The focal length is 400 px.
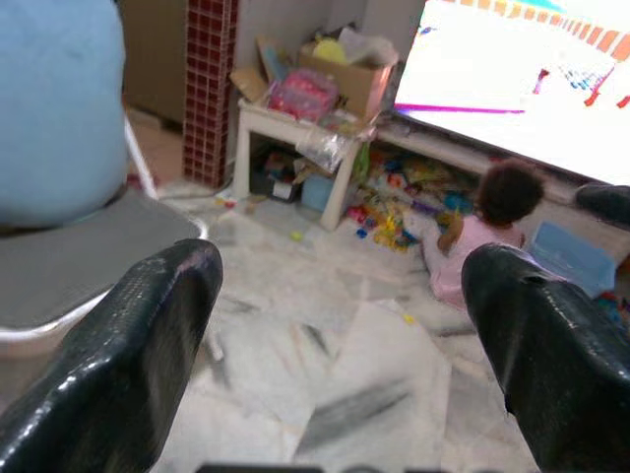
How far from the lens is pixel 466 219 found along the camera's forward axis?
131.9 centimetres

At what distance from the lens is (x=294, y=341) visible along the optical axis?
1.135 metres

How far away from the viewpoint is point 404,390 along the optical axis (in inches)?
42.41

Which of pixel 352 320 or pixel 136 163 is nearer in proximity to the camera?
pixel 136 163

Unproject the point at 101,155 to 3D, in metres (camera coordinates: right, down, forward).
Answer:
(-0.421, -0.156, 0.786)

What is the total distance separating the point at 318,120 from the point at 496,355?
140.9 cm

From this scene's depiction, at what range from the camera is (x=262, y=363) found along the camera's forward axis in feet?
3.470

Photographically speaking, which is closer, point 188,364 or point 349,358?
point 188,364

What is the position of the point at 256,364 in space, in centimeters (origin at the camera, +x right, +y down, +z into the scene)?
(-15.9, 33.8, 105.2)

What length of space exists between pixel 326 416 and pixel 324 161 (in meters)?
0.800

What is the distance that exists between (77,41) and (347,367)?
95.6 centimetres

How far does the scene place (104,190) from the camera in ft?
2.640

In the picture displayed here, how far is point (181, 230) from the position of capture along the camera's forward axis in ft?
2.727

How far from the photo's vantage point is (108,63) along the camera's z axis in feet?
2.539

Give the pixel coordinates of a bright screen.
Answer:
[533, 79]

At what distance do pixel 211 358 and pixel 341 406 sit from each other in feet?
1.163

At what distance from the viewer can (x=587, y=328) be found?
0.063m

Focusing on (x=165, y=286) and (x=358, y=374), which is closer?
(x=165, y=286)
